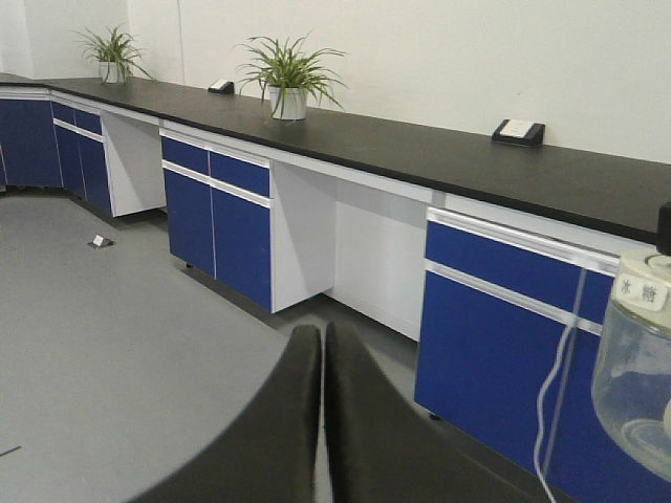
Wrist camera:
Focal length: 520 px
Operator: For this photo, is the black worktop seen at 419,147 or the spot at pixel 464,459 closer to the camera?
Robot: The spot at pixel 464,459 is nearer.
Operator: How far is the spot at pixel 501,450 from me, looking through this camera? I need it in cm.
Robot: It's roughly 136.6 centimeters from the lens.
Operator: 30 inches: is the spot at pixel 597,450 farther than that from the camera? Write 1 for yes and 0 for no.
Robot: 1
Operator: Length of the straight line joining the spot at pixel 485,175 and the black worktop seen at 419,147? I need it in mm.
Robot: About 352 millimeters.
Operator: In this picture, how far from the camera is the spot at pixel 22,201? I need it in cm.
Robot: Its depth is about 338.1 centimeters.
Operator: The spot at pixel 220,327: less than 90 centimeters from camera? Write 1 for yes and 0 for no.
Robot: 0
